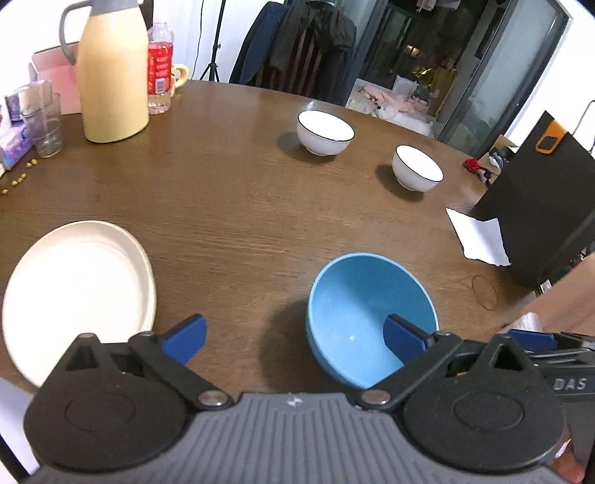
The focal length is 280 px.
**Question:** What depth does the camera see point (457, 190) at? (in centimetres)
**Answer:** ~63 cm.

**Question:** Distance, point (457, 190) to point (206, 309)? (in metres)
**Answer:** ~0.67 m.

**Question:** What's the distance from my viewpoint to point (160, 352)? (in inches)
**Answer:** ~3 in.

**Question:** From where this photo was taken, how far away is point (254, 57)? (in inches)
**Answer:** ~42 in.

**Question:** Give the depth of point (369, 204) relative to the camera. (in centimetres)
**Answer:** ~48 cm.

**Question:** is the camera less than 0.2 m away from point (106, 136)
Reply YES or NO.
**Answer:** NO.

